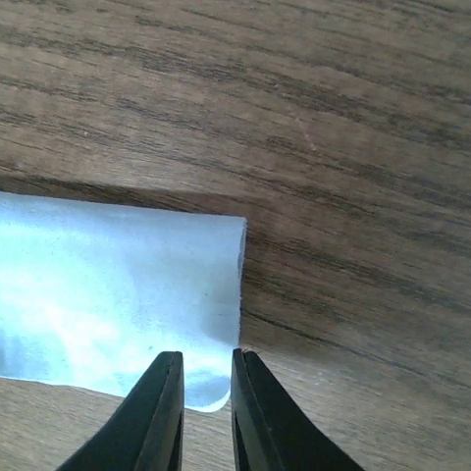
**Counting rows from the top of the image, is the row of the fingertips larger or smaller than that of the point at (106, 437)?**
smaller

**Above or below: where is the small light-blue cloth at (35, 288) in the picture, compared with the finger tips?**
above

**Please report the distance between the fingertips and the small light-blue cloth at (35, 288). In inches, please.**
~2.3 inches

